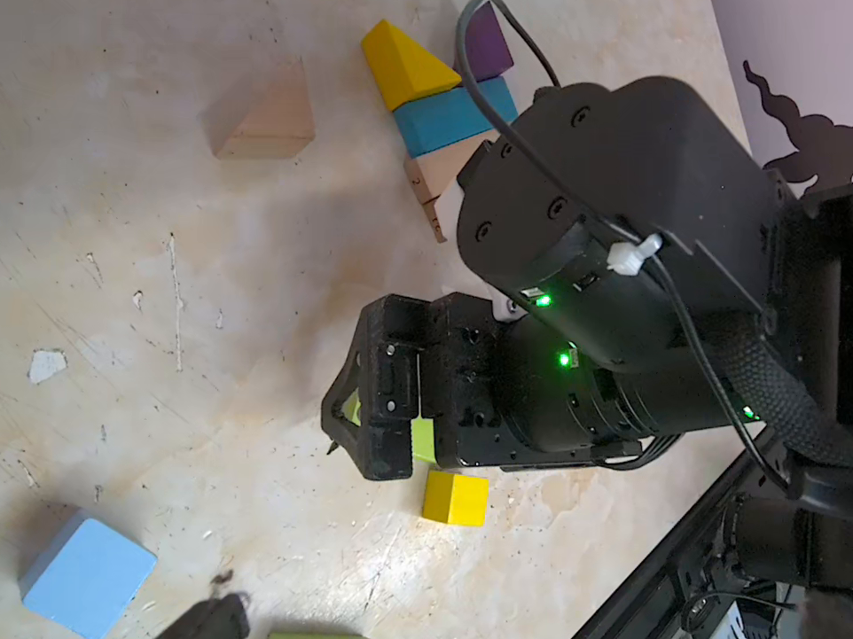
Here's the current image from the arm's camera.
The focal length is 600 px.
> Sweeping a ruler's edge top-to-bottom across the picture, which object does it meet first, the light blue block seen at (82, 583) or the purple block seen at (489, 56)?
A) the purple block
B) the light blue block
A
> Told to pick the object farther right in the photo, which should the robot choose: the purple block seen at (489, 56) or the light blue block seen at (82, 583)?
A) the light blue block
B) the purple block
B
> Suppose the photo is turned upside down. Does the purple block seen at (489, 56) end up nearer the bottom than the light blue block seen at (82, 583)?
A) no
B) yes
B
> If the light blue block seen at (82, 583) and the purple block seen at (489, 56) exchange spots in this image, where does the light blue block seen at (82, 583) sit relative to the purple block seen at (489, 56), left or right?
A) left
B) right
B
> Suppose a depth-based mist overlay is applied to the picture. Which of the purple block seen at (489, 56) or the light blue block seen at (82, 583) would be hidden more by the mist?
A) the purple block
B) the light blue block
A
